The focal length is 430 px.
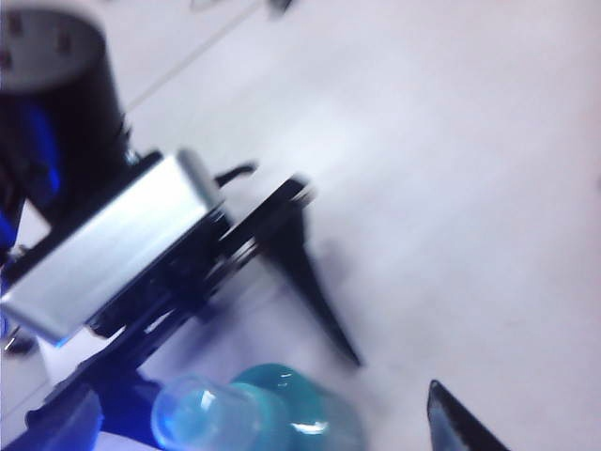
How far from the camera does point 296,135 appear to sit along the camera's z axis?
0.312 meters

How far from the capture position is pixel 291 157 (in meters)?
0.305

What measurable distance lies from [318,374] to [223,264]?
7.9cm

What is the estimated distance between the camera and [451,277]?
0.759 feet

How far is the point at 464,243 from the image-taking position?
23.7 cm

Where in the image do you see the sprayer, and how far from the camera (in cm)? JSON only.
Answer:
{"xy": [305, 413], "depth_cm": 15.4}

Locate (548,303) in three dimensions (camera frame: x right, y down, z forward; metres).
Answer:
(0.119, 0.039, 0.211)

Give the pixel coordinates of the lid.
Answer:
(193, 413)

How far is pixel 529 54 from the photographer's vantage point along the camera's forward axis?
27.8 centimetres

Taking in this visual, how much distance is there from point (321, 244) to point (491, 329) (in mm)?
105

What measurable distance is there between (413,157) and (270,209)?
0.371 ft

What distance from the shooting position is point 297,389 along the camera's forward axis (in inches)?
6.26

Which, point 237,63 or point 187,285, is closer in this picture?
point 187,285

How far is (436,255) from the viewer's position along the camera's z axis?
24.0 centimetres

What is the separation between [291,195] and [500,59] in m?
0.180

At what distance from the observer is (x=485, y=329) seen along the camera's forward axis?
21.5 cm

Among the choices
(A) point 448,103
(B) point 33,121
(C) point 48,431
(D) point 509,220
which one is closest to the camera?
(C) point 48,431

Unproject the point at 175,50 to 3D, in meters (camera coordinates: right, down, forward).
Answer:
(-0.125, -0.166, 0.410)

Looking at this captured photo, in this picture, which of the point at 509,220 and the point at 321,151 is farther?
the point at 321,151
